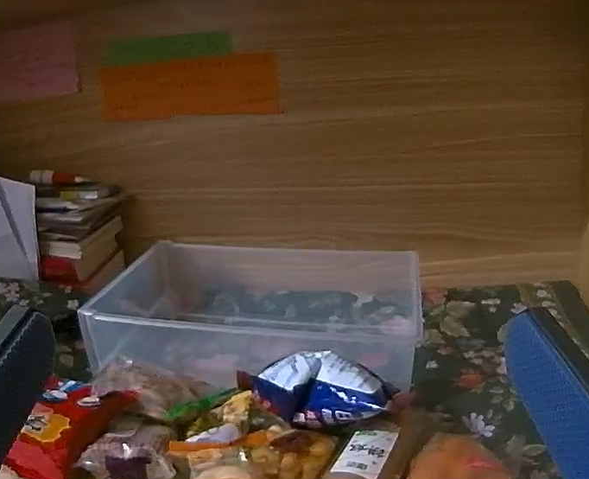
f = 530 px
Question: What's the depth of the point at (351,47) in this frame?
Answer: About 498 millimetres.

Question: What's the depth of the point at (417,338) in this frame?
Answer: About 347 millimetres.

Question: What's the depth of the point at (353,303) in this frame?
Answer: About 540 millimetres.

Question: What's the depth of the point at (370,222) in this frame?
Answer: About 555 millimetres.

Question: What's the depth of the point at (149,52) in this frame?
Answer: About 533 millimetres.

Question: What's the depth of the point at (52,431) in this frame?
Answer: About 257 millimetres.

